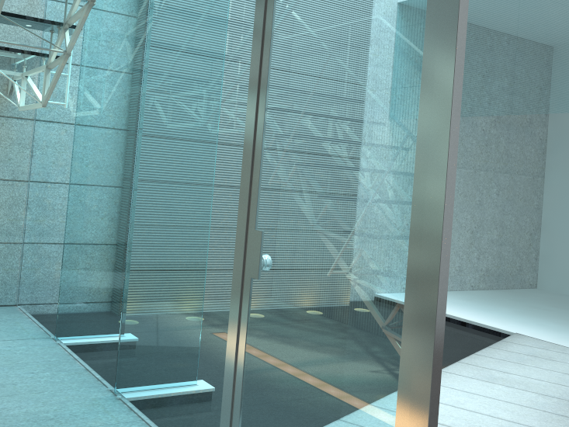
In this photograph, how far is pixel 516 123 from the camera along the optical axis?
7133 millimetres

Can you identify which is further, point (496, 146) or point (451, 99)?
point (496, 146)

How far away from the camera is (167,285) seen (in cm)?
259

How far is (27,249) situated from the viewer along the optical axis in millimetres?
4409

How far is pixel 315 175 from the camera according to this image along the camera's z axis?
5.98 ft

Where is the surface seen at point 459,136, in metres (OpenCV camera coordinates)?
(1.72, -0.76, 6.69)

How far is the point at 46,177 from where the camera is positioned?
413 centimetres

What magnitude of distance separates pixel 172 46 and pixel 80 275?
1.38m

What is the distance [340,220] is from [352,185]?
98 mm

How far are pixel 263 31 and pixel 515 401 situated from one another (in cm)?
223

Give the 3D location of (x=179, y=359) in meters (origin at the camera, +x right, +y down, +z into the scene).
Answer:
(-0.37, 0.51, 2.47)

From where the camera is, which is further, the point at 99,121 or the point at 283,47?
the point at 99,121

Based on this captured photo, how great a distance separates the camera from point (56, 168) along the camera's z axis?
3.97 meters

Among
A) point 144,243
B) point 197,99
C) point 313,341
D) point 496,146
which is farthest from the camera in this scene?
point 496,146

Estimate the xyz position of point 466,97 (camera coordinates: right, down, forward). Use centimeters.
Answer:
(145, -93, 542)

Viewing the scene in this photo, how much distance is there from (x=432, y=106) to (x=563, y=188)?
6.37 meters

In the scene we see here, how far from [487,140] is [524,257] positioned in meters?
1.38

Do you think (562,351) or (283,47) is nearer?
(283,47)

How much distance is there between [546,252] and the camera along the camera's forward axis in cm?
741

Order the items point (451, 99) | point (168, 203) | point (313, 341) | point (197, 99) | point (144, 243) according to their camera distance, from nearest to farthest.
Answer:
1. point (451, 99)
2. point (313, 341)
3. point (197, 99)
4. point (168, 203)
5. point (144, 243)

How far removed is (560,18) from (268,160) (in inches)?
140

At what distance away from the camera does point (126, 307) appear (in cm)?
292

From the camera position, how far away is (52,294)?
3.87 m
